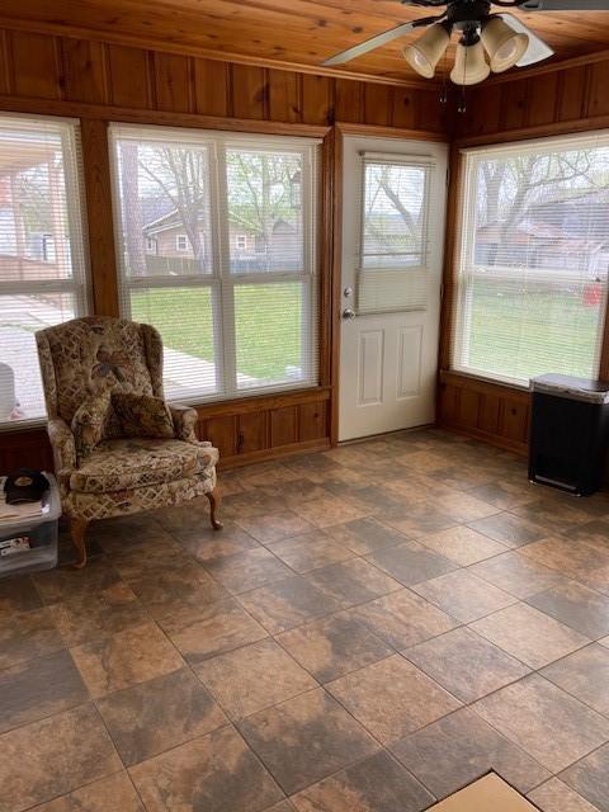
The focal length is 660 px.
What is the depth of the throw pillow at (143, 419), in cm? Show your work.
Endpoints: (113, 412), (172, 417)
Actual size ≈ 30.2 cm
Apparent size = sqrt((172 - 113)^2 + (417 - 412)^2) = 59 px
Distance from the camera = focal length * actual size / apparent size = 660 * 30.2 / 59 = 337.8 cm
